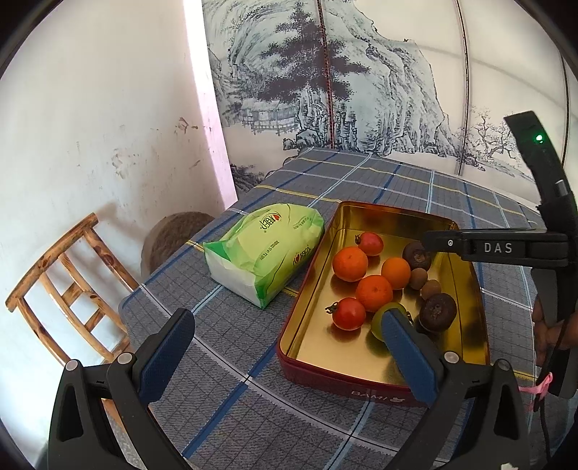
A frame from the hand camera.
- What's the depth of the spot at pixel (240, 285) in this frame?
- ~22.8 cm
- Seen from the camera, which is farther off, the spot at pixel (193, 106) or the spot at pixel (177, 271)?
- The spot at pixel (193, 106)
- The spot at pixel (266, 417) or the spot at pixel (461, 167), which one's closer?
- The spot at pixel (266, 417)
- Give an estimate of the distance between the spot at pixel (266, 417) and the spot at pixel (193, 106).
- ~107.3 cm
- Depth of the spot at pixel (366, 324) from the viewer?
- ~20.4 cm
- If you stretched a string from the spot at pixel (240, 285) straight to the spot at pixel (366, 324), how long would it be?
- ~13.7 cm
